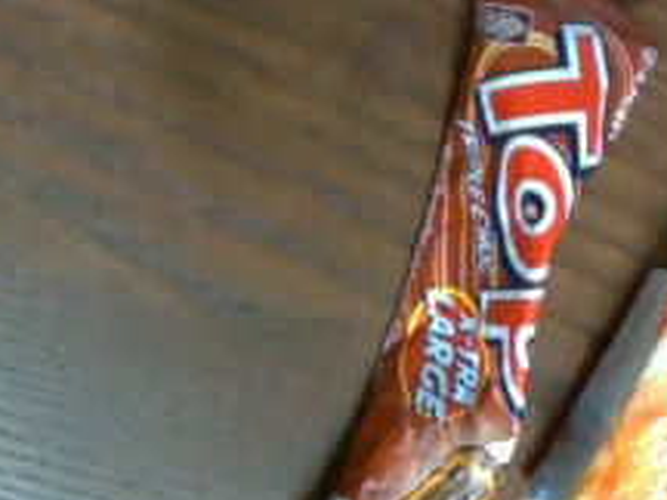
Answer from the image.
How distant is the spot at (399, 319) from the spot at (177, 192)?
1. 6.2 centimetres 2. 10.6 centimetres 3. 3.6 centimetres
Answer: 1.
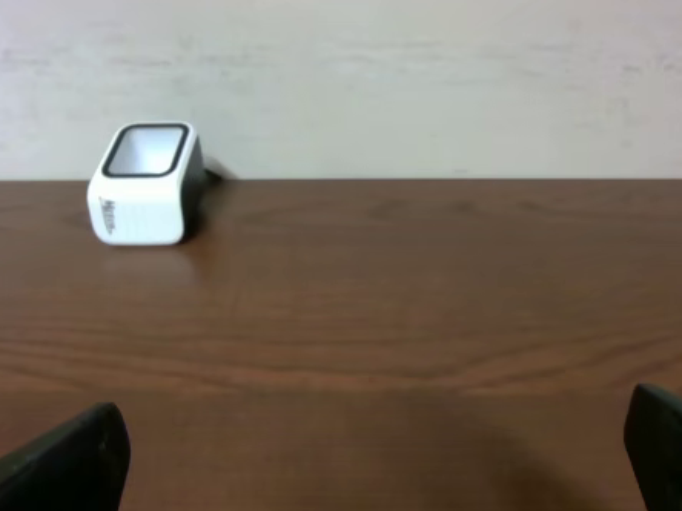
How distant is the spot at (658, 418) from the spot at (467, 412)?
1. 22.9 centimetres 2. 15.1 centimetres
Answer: 1.
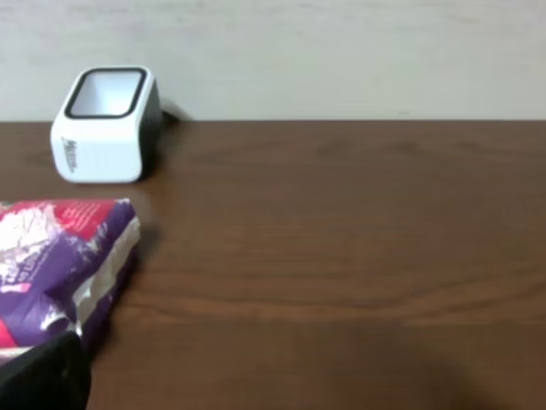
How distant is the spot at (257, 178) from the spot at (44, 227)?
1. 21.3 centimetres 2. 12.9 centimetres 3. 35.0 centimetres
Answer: 1.
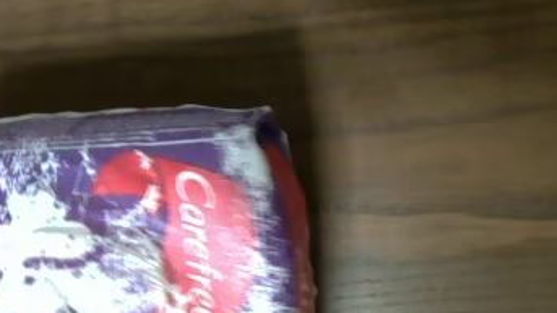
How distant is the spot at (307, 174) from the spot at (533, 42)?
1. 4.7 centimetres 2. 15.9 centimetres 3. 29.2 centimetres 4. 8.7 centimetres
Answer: 4.
